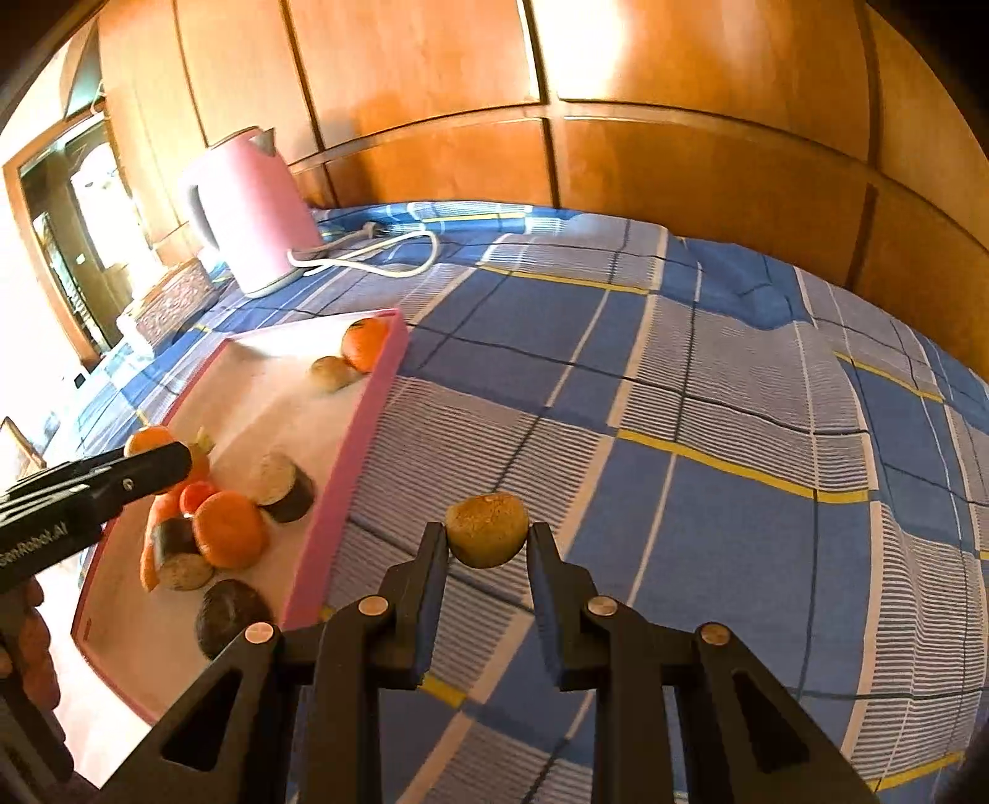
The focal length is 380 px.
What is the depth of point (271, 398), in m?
0.261
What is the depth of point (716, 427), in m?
0.192
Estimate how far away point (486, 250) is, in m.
0.371
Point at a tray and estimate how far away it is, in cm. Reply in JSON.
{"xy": [364, 433], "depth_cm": 20.3}
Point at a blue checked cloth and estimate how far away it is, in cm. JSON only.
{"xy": [711, 433], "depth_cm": 19.0}
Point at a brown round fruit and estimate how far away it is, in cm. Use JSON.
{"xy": [488, 528], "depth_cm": 10.9}
